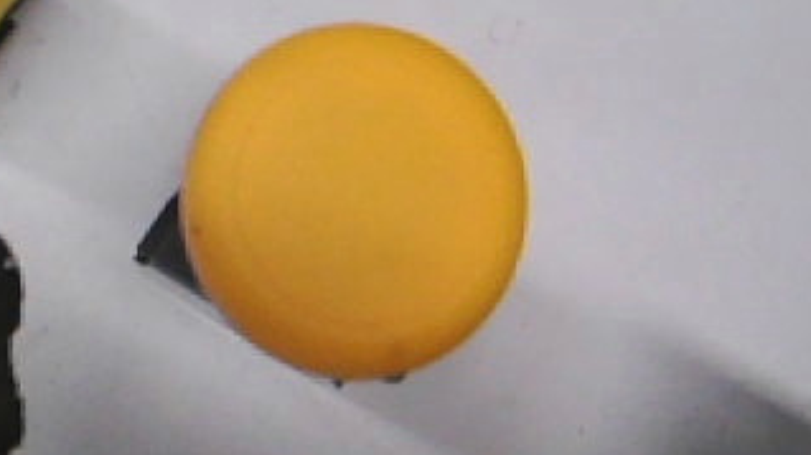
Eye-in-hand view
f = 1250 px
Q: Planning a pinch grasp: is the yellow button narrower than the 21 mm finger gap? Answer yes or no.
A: no
